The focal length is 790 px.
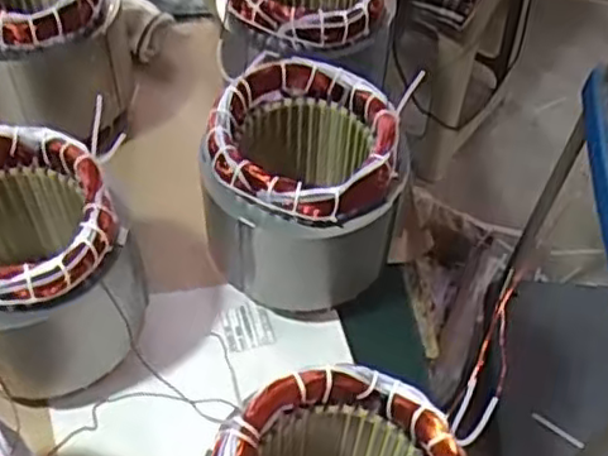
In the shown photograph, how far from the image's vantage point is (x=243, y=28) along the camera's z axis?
0.686 meters

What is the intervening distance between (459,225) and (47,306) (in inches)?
43.82

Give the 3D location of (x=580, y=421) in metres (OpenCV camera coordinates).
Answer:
(0.460, 0.321, 1.308)

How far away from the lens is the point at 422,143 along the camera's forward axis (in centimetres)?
183.8

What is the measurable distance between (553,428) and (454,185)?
2.414 feet

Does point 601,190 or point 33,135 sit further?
point 601,190

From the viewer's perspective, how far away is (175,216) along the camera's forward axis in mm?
735

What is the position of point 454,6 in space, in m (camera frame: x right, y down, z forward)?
(0.292, -0.429, 1.551)

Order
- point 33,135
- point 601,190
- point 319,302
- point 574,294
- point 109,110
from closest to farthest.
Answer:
point 33,135
point 319,302
point 109,110
point 601,190
point 574,294

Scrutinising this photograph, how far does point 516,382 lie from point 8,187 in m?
0.981

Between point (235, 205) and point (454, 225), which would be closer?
point (235, 205)

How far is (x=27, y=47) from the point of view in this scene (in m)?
0.662

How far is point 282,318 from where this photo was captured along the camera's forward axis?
26.34 inches

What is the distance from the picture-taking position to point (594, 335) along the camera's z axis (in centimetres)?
140.3

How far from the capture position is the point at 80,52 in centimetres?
69.3

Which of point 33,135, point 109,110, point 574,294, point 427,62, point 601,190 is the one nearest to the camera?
point 33,135

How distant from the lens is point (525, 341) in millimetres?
1356

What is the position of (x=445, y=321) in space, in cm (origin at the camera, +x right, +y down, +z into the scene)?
(25.3, 16.7, 141.4)

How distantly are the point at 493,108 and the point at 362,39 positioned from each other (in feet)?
4.860

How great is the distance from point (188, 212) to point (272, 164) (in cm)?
10.3

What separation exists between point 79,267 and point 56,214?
116 mm

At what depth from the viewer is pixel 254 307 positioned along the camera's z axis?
67.2cm
